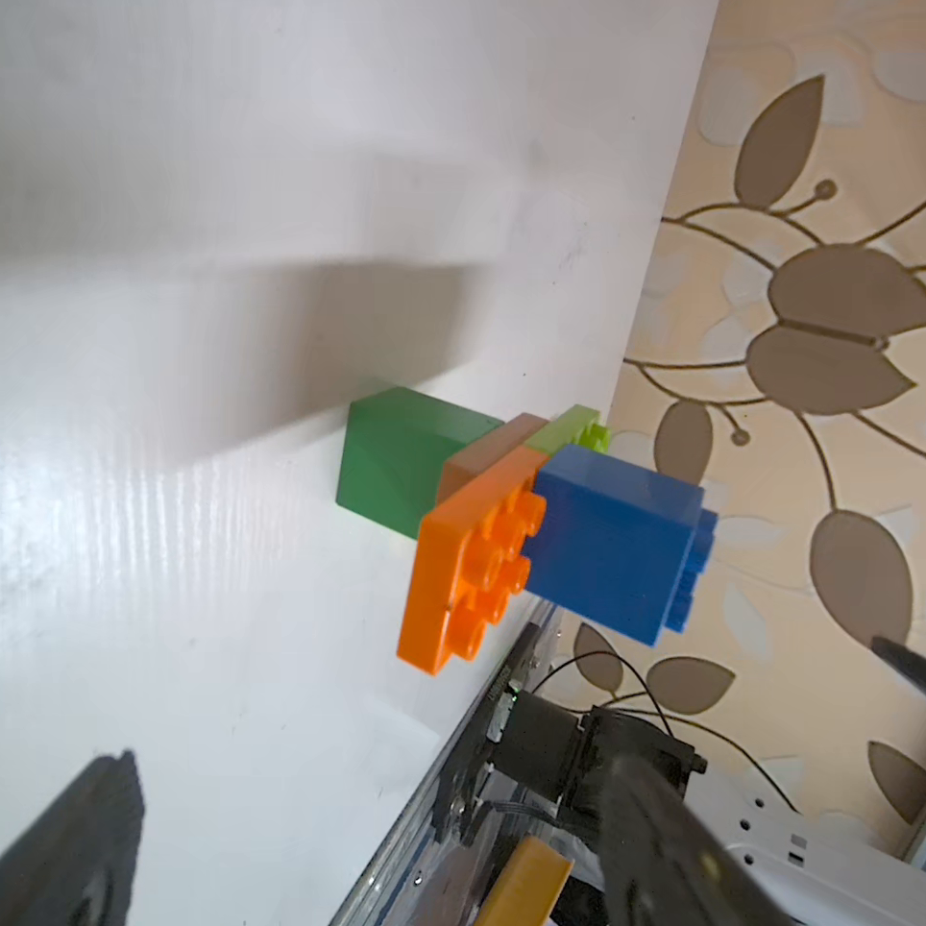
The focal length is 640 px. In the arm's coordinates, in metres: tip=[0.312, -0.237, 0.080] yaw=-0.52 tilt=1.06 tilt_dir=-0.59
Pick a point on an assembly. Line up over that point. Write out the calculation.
Assembly: at (530, 531)
Spot straight below the gripper: (80, 622)
Error right in the image ≈ 0.075 m
Error up in the image ≈ -0.007 m (as if seen from straight overhead; perspective puts the point's pixel above the landing spot)
Image right, in the arm's axes = (cos(yaw), sin(yaw)) = (cos(-0.52), sin(-0.52)) = (0.868, -0.497)
Image up, in the arm's axes = (-sin(yaw), cos(yaw)) = (0.497, 0.868)
Move = error right × image right + error up × image up = 0.075 × (0.868, -0.497) + (-0.007) × (0.497, 0.868) = (0.062, -0.043) m
Target = tip + move = (0.312, -0.237) + (0.062, -0.043) = (0.374, -0.280) m
Distance to move = √(0.062² + (-0.043)²) = 0.075 m
Lined up before moving (within 0.02 m)? 0.075 ≥ 0.02, so no
